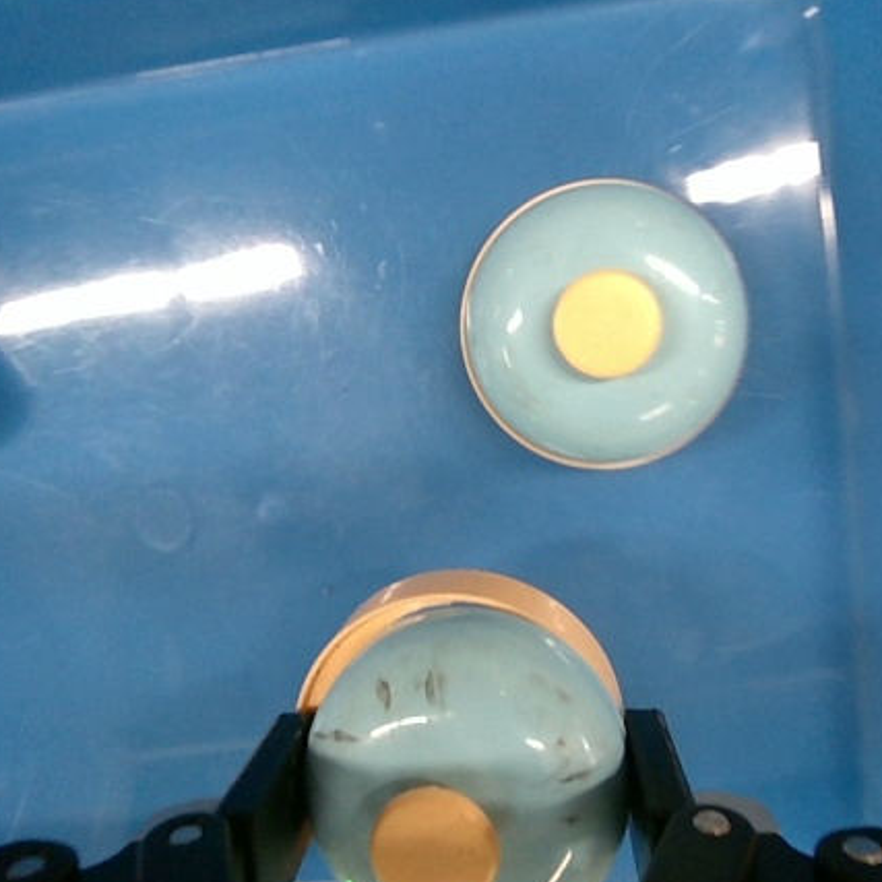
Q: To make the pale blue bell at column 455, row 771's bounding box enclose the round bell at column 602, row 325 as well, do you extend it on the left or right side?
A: Right.
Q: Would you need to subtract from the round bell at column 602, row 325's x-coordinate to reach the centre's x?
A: Yes.
